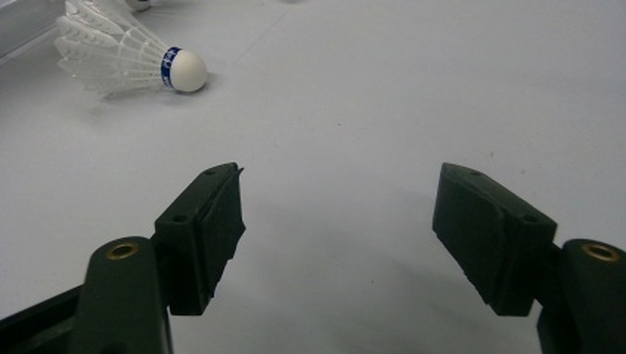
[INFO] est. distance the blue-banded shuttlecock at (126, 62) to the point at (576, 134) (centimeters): 24.4
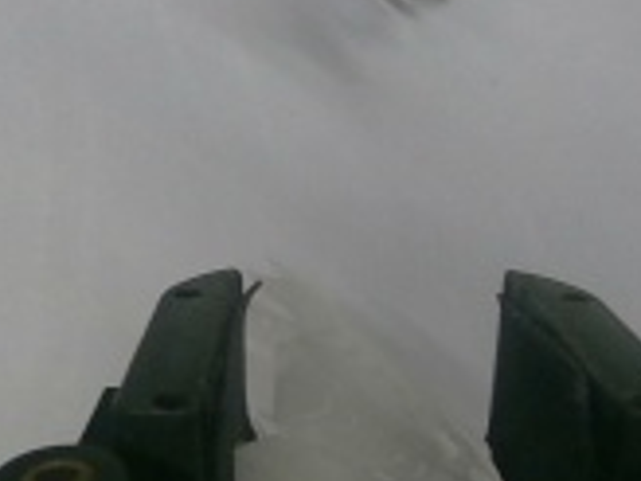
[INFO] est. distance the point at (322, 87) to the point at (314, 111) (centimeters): 0.5
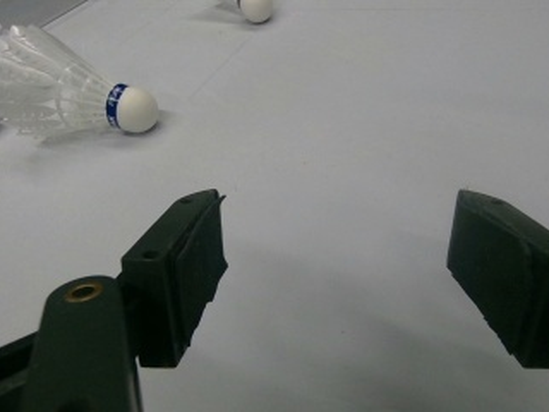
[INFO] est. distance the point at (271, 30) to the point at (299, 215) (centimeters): 19.4
